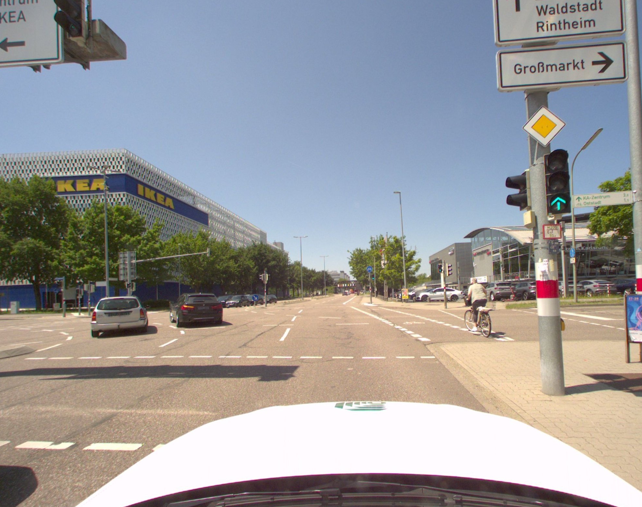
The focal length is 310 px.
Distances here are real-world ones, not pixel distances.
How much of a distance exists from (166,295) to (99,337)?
218ft

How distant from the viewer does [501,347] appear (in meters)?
6.76

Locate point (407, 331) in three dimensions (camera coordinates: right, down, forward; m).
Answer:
(2.94, 2.57, 10.10)

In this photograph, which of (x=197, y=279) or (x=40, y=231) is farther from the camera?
(x=197, y=279)

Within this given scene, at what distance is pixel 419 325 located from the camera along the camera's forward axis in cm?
1156

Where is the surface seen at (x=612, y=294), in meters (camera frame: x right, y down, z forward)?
(21.14, 2.84, 20.34)

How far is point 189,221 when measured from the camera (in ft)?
279

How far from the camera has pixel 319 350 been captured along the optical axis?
7640 millimetres

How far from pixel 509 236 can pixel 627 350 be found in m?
43.8

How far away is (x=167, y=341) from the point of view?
1011 cm

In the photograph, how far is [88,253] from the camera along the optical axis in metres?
45.6

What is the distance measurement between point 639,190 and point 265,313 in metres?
24.4

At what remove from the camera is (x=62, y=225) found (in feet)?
169

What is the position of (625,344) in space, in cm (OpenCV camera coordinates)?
(704, 205, 635)

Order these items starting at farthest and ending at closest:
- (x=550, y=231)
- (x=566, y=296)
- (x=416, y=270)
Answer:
(x=550, y=231), (x=416, y=270), (x=566, y=296)

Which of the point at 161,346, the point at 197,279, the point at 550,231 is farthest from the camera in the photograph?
the point at 197,279

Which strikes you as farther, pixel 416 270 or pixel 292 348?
pixel 416 270

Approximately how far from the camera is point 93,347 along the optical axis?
31.5 feet

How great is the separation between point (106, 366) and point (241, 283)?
7346 centimetres

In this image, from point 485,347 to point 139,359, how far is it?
8026mm

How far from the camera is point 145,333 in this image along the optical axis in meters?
12.5

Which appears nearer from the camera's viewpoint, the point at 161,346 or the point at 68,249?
the point at 161,346

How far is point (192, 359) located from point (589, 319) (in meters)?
13.7
